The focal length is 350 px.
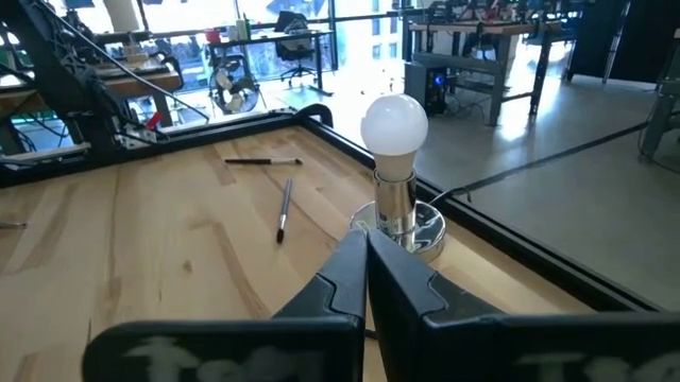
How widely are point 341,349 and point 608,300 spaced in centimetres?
31.3

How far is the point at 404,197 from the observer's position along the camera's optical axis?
0.326 m

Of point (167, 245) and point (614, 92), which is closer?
point (167, 245)

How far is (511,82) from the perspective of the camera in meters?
3.555

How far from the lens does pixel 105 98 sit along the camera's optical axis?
566 millimetres

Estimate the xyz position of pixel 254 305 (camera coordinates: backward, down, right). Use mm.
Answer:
(-297, 101, -72)

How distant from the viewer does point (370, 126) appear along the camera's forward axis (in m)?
0.299

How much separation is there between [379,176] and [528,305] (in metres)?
0.163

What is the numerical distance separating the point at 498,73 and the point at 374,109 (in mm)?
3228

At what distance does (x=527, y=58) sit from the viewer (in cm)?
361.8

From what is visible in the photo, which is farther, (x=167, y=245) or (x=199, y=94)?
(x=199, y=94)

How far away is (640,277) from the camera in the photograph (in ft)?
4.667

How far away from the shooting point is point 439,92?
3.413 meters

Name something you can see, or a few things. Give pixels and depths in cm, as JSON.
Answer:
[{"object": "white ball", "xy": [395, 159], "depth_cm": 29.9}]

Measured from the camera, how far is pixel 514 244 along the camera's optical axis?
0.326m

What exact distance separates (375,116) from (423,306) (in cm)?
24.9

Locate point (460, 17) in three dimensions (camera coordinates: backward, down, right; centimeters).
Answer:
(-337.9, -168.1, 120.9)

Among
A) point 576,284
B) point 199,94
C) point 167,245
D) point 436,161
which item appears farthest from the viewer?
point 199,94
